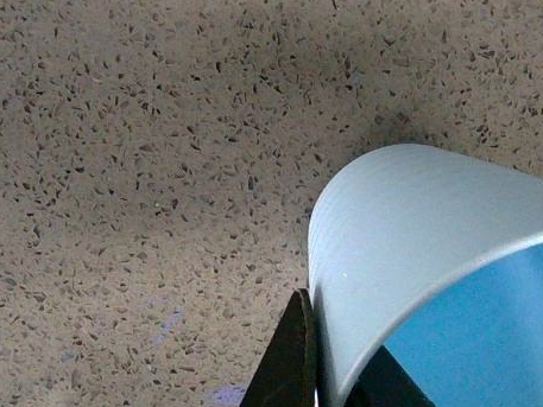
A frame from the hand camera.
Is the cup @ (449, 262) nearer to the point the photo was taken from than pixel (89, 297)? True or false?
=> True.
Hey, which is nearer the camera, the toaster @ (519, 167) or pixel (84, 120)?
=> Not in view.
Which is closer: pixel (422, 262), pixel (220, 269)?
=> Pixel (422, 262).
